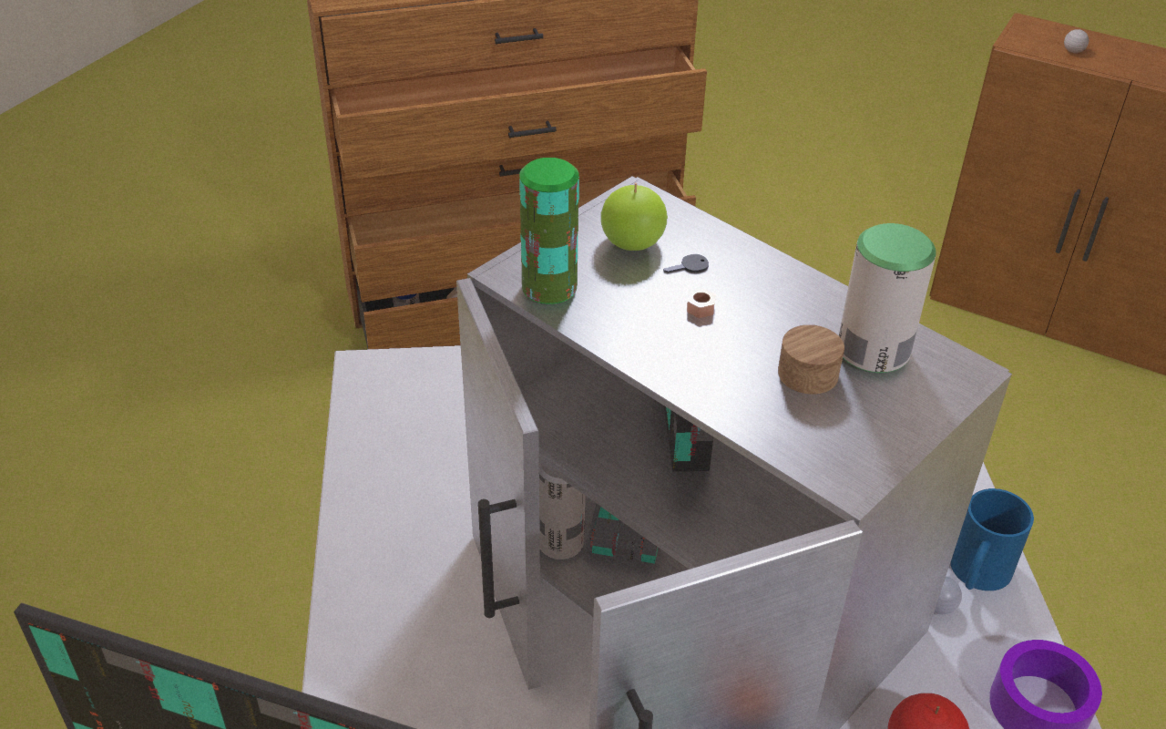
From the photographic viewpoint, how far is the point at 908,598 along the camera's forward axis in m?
1.24

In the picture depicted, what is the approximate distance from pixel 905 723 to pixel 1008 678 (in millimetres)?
136

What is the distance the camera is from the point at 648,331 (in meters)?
1.16

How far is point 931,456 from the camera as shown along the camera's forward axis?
105.9cm

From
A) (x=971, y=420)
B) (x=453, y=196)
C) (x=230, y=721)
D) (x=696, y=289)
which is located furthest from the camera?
(x=453, y=196)

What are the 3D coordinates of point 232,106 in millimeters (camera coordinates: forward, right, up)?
(3765, -1048, 772)

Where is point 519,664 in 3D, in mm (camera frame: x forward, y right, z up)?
(1331, -67, -318)

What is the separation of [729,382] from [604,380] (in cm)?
29.3

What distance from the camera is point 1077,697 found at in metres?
1.30

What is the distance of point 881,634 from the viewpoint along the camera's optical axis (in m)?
1.23

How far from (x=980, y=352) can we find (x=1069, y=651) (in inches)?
69.29

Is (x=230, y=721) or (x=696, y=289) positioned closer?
(x=230, y=721)

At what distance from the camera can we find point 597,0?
2.61 m

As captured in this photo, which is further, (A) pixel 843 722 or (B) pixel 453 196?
(B) pixel 453 196

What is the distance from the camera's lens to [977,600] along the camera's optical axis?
55.55 inches

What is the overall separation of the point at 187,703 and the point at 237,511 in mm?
1799

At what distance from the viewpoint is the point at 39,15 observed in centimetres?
371.3

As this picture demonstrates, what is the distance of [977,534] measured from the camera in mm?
1377

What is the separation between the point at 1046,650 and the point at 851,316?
0.47 meters

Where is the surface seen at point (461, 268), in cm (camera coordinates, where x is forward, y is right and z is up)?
(282.4, -27.3, 21.6)

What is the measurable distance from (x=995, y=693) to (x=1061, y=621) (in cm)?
120.9

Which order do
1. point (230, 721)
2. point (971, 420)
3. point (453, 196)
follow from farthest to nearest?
1. point (453, 196)
2. point (971, 420)
3. point (230, 721)
